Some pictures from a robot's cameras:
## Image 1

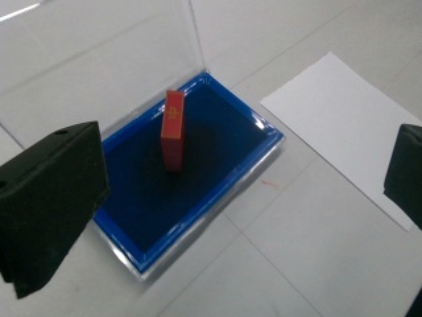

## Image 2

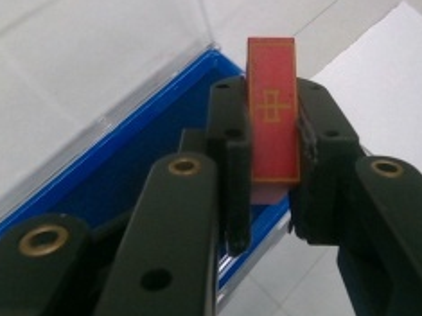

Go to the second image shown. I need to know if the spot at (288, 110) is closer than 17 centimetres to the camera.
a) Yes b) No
a) Yes
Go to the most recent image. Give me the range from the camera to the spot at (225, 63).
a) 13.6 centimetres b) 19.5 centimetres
b) 19.5 centimetres
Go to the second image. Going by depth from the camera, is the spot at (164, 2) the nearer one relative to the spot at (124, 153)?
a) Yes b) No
b) No
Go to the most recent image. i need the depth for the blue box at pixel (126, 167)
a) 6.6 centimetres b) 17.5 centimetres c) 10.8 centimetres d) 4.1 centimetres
b) 17.5 centimetres
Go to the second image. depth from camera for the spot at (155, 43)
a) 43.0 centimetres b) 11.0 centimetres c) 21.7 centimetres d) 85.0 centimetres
c) 21.7 centimetres
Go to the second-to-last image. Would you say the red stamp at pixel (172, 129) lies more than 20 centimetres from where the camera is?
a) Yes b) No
b) No
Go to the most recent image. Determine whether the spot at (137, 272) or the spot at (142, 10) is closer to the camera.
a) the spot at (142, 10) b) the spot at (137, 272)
b) the spot at (137, 272)
